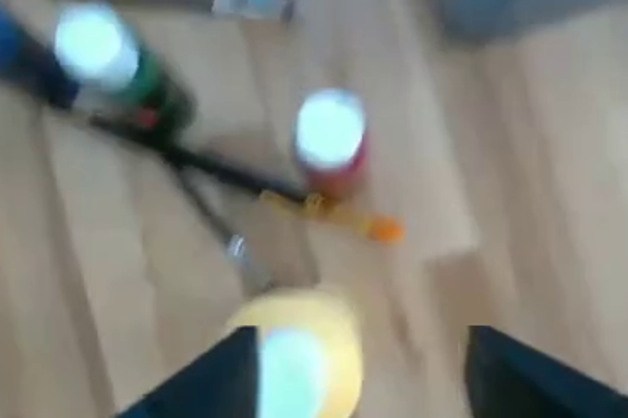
Q: In the direction the fingers point, how far is the yellow bottle at (x=297, y=382) ahead of the jaws? (Unit: mm) Leave out the unit.
A: 31
Q: Within 20 mm, is the end effector aimed at the yellow bottle at (x=297, y=382)?
A: Nope.
